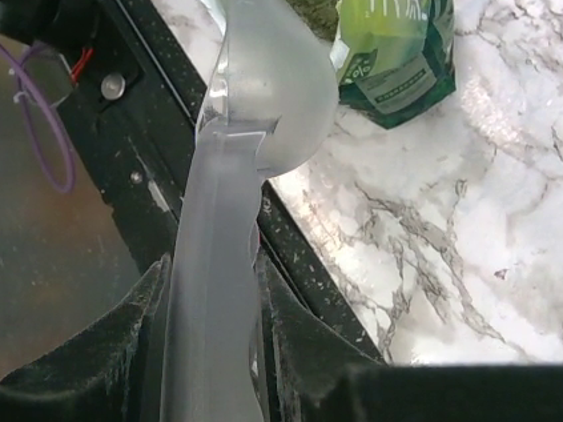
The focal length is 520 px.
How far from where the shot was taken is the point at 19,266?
0.572m

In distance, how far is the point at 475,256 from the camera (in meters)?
0.398

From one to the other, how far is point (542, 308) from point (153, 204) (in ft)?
1.118

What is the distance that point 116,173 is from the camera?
0.526m

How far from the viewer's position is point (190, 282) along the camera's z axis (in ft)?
0.409

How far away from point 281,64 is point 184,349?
0.311ft

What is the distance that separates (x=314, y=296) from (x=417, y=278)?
84 millimetres

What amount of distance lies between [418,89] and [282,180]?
0.138m

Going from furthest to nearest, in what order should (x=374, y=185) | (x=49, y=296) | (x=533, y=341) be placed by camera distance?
(x=49, y=296), (x=374, y=185), (x=533, y=341)

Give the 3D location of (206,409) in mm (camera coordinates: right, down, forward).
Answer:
(-15, 41, 107)

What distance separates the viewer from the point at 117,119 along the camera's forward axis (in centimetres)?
53.0

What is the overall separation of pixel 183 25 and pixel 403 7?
0.302m

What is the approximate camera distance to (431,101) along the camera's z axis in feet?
1.323

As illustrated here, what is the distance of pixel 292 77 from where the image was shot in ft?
0.546

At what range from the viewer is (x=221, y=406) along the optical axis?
108mm

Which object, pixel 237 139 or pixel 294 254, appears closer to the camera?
pixel 237 139

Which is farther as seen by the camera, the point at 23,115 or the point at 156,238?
the point at 23,115

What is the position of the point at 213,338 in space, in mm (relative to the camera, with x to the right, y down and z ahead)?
(-15, 28, 116)

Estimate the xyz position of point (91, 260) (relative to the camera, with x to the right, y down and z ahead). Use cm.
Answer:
(-19.9, 5.2, 53.2)

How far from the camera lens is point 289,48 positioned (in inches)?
6.63

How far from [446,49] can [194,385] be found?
328 millimetres

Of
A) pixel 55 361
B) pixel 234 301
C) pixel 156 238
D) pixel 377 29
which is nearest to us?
pixel 55 361
